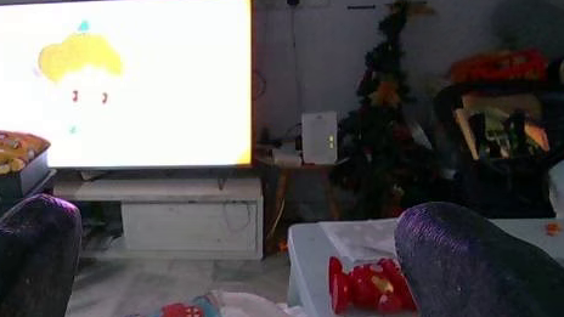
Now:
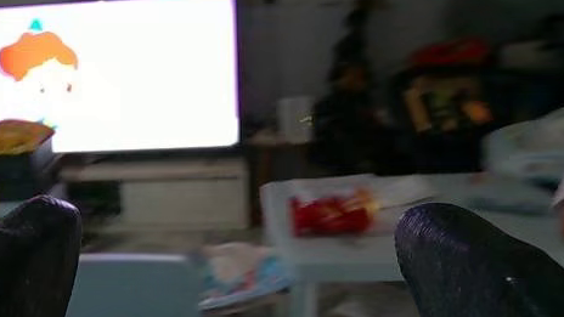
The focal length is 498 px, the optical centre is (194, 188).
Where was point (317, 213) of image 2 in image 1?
[363, 283]
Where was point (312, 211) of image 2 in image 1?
[357, 281]
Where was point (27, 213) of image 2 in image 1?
on the gripper
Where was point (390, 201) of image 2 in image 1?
hidden
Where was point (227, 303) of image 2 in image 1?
out of view
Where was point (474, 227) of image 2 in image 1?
on the gripper
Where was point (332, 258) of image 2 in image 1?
out of view
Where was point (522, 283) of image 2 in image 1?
on the gripper
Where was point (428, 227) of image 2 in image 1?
on the gripper
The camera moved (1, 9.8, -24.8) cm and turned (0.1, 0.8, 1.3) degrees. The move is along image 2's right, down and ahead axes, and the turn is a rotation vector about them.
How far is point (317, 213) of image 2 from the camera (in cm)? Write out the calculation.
Match in image 1: (363, 283)
Lens distortion: small
Corrected for the turn = (363, 283) rotated by (-0.1, -0.8, -1.3) degrees = (357, 280)
Parallax in y = 280 - 213 = 67 px
Pixels from centre = 280 - 188 = 92 px
Depth = (focal length * move down - pixels from centre * move ahead) / parallax = (498 * 9.8 - 92 * (-24.8)) / 67 = (4880.4 - (-2281.6)) / 67 = 7162 / 67 = 106.9 cm
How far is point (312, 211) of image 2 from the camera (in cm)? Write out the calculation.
Match in image 1: (357, 281)
Lens distortion: small
Corrected for the turn = (357, 281) rotated by (-0.1, -0.8, -1.3) degrees = (351, 278)
Parallax in y = 278 - 211 = 67 px
Pixels from centre = 278 - 188 = 90 px
Depth = (focal length * move down - pixels from centre * move ahead) / parallax = (498 * 9.8 - 90 * (-24.8)) / 67 = (4880.4 - (-2232)) / 67 = 7112.4 / 67 = 106.2 cm
